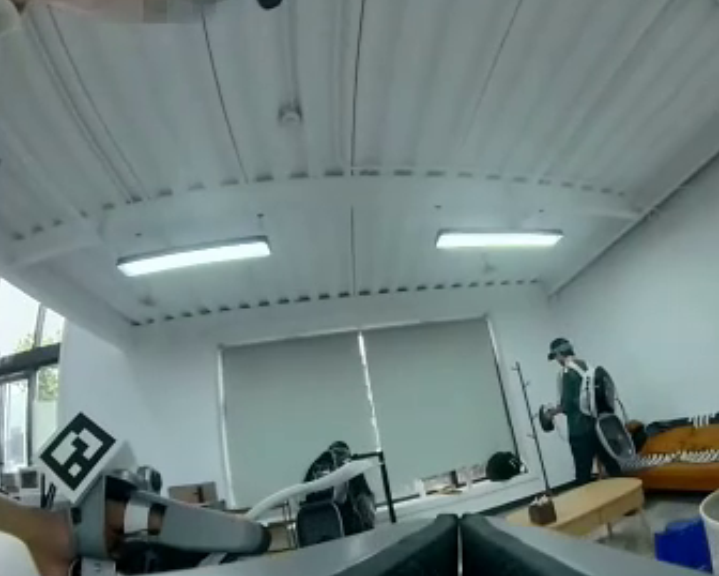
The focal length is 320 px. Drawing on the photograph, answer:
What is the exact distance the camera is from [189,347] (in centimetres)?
398.7

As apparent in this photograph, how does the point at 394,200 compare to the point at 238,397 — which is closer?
the point at 394,200

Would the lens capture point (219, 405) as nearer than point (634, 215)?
No

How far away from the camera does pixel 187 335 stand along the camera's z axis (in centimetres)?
404.9

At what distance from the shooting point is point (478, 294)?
167.30 inches

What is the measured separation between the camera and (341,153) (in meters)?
2.200

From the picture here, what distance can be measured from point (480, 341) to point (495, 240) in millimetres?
1969

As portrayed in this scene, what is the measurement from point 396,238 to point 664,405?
324.1 cm

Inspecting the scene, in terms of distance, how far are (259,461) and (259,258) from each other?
2271 millimetres

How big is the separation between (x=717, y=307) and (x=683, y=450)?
1319 millimetres

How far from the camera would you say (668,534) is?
0.138m

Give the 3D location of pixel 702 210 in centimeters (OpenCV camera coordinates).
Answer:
(285.6, -87.6, 181.5)

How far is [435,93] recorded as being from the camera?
1.803 m

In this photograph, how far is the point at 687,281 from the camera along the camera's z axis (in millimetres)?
1975

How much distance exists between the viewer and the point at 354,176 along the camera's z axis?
7.822 feet

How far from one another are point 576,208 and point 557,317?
86.69 inches

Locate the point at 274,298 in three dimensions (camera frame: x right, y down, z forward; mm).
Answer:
(-1012, 113, 4000)

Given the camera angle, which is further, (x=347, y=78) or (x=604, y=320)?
(x=604, y=320)

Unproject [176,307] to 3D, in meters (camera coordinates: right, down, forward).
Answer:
(-2.169, 0.160, 3.826)

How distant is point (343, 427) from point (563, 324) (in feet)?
10.831

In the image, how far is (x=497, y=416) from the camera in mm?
3661

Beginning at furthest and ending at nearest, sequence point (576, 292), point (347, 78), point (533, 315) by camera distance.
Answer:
1. point (533, 315)
2. point (576, 292)
3. point (347, 78)

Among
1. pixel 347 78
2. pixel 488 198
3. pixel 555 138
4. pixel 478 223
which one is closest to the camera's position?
pixel 347 78
